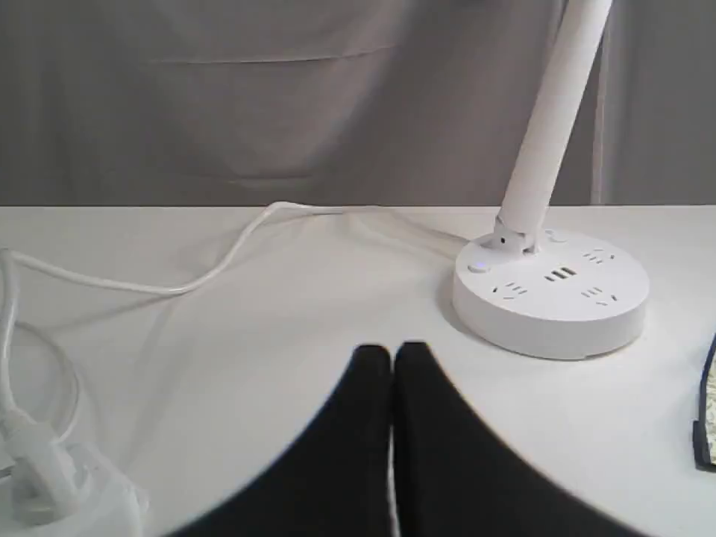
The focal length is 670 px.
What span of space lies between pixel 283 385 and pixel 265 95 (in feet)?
3.50

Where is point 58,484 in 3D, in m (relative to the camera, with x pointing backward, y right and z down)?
(-0.318, -0.135, 0.097)

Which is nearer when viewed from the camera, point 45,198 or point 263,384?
point 263,384

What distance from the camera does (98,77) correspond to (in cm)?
142.4

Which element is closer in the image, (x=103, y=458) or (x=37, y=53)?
(x=103, y=458)

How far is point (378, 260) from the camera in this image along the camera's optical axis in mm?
597

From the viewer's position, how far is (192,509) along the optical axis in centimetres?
36.4

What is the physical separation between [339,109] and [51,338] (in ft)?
3.25

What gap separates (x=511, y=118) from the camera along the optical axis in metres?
1.35

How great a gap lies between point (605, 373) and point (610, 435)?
6.1 cm

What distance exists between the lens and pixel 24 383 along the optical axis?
1.512ft

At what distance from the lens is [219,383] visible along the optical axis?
1.488ft

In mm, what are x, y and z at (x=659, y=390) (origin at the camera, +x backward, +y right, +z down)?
(-436, 195, 79)

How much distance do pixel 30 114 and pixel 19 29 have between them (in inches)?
6.91

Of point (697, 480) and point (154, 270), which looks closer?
point (697, 480)

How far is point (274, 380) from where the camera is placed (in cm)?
45.5

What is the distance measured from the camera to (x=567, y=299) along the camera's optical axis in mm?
474

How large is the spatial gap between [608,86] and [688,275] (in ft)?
2.86

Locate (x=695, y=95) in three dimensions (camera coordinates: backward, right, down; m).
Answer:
(-1.314, 0.676, -0.346)

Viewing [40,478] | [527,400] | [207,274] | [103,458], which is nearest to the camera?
[40,478]

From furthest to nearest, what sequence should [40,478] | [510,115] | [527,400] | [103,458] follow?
[510,115], [527,400], [103,458], [40,478]

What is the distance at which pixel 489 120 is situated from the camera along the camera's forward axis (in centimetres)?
136.3

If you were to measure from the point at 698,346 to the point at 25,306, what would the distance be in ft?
1.67
